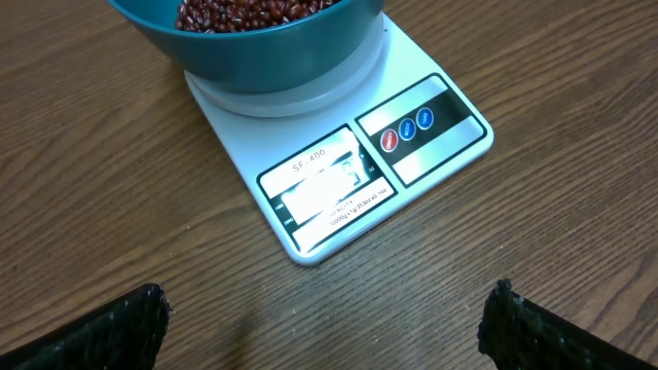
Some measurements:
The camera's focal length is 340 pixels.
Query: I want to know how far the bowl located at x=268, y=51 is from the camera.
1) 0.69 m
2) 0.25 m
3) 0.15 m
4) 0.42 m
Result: 3
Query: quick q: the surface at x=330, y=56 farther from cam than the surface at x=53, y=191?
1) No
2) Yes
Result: 1
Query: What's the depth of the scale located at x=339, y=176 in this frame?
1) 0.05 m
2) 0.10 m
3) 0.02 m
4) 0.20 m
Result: 4
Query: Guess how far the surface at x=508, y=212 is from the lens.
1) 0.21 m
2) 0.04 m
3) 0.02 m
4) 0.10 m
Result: 1
